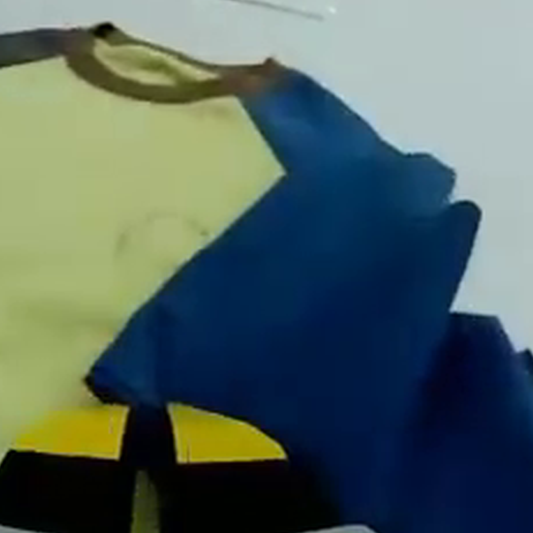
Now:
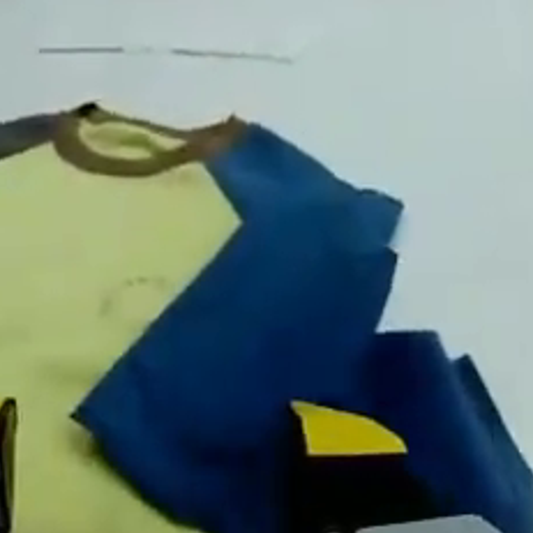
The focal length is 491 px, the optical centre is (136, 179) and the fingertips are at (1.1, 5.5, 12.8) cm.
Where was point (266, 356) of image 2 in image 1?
[319, 325]
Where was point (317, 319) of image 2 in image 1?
[375, 288]
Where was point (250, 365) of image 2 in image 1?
[301, 334]
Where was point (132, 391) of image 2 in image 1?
[157, 349]
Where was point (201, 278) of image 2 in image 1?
[240, 223]
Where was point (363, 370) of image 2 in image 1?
[430, 354]
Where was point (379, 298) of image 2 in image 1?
[456, 269]
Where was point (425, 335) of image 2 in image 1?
[490, 321]
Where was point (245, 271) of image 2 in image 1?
[289, 222]
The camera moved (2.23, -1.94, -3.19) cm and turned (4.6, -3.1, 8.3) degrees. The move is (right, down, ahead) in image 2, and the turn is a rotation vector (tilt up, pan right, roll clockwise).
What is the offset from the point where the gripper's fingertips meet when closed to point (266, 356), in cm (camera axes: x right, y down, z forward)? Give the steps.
In image 1: (319, 325)
Lens distortion: noticeable, but triangulation still works here
Without the rotation = (319, 325) rotated by (-4.6, 3.1, -8.3) degrees = (378, 341)
Disparity in x = 378 - 266 = 112 px
Pixels from centre = 378 - 136 = 242 px
Depth = (focal length * move right - pixels from centre * move ahead) / disparity = (491 * 2.23 - 242 * (-3.19)) / 112 = (1094.93 - (-771.98)) / 112 = 1866.91 / 112 = 16.7 cm
Right of the camera: about 4.7 cm
Down from the camera: about 6.4 cm
Offset = (right, down, depth) - fingertips = (4.7, 6.4, 16.7) - (1.1, 5.5, 12.8) = (3.6, 0.9, 3.9) cm
If I closed now, would that point be between the fingertips? no
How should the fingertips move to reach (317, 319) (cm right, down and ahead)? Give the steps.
In image 1: (375, 288)
Lens distortion: too large to triangulate
Depth: about 17.2 cm
Right of the camera: about 6.8 cm
Down from the camera: about 5.3 cm
Offset = (right, down, depth) - fingertips = (6.8, 5.3, 17.2) - (1.1, 5.5, 12.8) = (5.7, -0.2, 4.4) cm
If I closed now, would that point be between the fingertips? no
